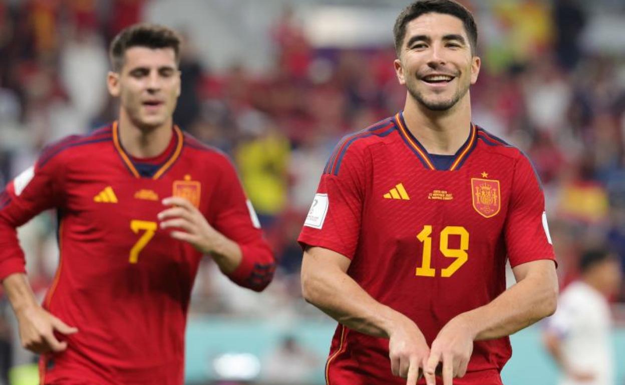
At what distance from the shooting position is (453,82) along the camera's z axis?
865 cm

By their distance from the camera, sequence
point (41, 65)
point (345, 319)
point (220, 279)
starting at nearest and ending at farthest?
1. point (345, 319)
2. point (220, 279)
3. point (41, 65)

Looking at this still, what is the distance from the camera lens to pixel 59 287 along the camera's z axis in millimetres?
11383

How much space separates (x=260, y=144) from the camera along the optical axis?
90.6 ft

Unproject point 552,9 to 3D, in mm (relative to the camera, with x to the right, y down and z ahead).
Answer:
(3620, -2773, 35719)

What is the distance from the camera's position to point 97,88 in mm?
28906

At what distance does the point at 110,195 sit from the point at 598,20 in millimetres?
28554

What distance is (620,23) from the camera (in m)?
39.7

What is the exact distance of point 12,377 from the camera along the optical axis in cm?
2094

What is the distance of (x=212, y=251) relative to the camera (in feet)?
36.1

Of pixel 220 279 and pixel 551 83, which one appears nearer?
pixel 220 279

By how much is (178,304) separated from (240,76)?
19150 mm

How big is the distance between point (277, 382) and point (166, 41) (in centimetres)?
940

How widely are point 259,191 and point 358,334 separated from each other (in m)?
18.1

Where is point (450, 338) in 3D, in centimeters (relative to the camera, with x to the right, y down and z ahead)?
(46, 48, 781)

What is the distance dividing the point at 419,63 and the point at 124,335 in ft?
9.96

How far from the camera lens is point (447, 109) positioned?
8812 mm

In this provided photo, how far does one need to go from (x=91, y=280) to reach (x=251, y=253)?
856 mm

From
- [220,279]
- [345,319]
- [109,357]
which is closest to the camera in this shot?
[345,319]

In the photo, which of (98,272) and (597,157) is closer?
(98,272)

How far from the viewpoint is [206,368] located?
843 inches

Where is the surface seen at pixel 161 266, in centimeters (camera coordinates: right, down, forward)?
(-73, 35, 1134)

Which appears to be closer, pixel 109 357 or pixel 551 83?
pixel 109 357
